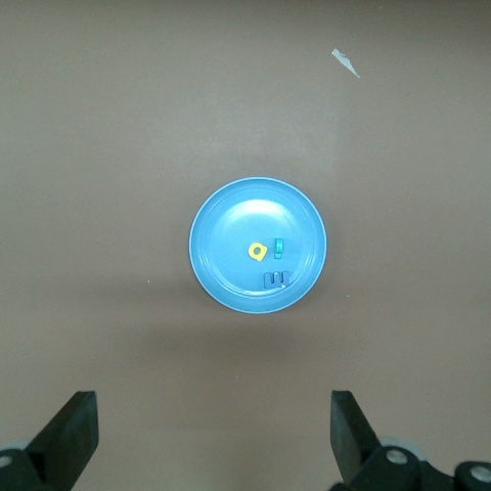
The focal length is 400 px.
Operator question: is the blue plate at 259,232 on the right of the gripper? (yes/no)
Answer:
yes
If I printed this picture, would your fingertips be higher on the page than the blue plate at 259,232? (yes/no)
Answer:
no
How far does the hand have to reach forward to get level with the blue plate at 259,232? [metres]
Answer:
0.43 metres
